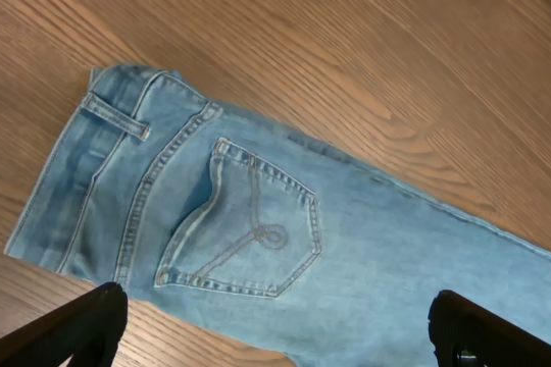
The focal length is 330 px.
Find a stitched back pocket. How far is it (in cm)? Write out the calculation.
Pixel: (249, 229)
Edges: (223, 291), (281, 169)
Size in the image = sqrt((281 - 223)^2 + (291 - 169)^2) = 135 px
Actual size ≈ 13.9 cm
Depth = focal length * actual size / size in the image = 330 * 13.9 / 135 = 34.0 cm
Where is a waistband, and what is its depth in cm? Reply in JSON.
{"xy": [116, 112], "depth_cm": 30.7}
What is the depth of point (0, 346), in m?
0.059
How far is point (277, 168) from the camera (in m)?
0.346
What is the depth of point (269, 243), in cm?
34.8
